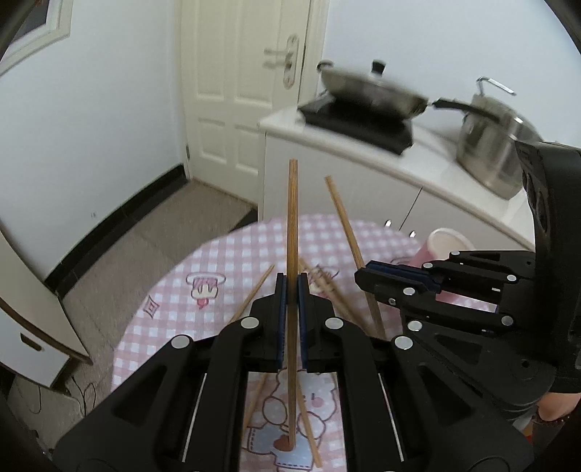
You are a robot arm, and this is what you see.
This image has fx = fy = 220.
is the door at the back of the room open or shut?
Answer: it's shut
What's the camera's distance to the white door at <247, 90>?
Answer: 973 mm, roughly.
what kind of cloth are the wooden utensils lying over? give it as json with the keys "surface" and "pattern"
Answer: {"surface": "tablecloth", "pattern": "floral"}
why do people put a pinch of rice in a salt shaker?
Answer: the rice soaks up moisture so the salt doesn't clump.
Tell me which of the surface at <219, 106> and the wok at <370, 90> is more distant from the lens.
Answer: That would be the surface at <219, 106>.
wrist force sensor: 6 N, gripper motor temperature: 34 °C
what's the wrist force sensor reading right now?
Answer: the wrist force sensor reads 6 N.
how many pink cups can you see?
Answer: there's one pink cup, partly hidden behind the gripper.
